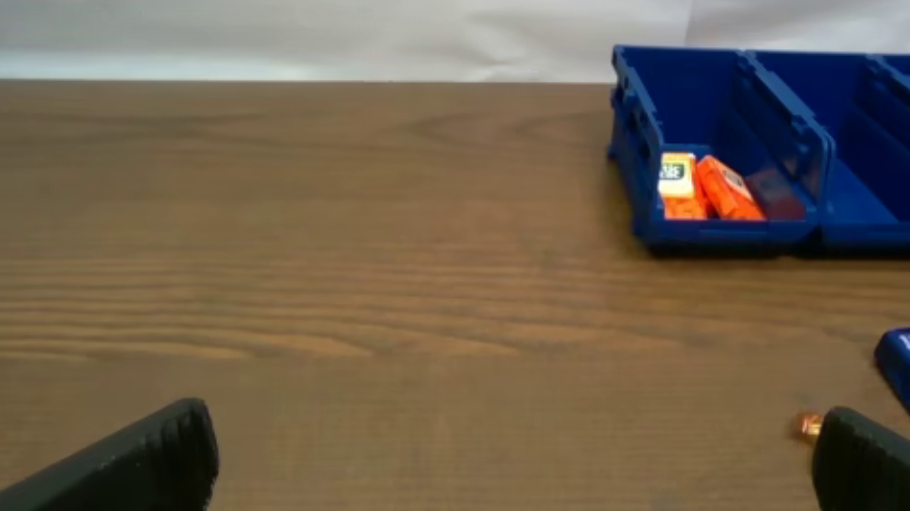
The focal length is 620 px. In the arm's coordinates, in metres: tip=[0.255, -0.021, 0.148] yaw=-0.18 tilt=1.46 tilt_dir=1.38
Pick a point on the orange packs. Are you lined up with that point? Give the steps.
Orange packs: at (704, 186)
Going straight down, the gripper lands: below the image
Error right in the image ≈ 0.117 m
Error up in the image ≈ 0.294 m
Image right, in the arm's axes = (cos(yaw), sin(yaw)) = (cos(-0.18), sin(-0.18)) = (0.984, -0.179)
Image up, in the arm's axes = (-sin(yaw), cos(yaw)) = (0.179, 0.984)
Move = error right × image right + error up × image up = 0.117 × (0.984, -0.179) + 0.294 × (0.179, 0.984) = (0.168, 0.268) m
New position = tip + move = (0.255, -0.021) + (0.168, 0.268) = (0.423, 0.247) m
Length of the move = √(0.168² + 0.268²) = 0.316 m
Lined up (within 0.02 m)? 0.316 ≥ 0.02, so no
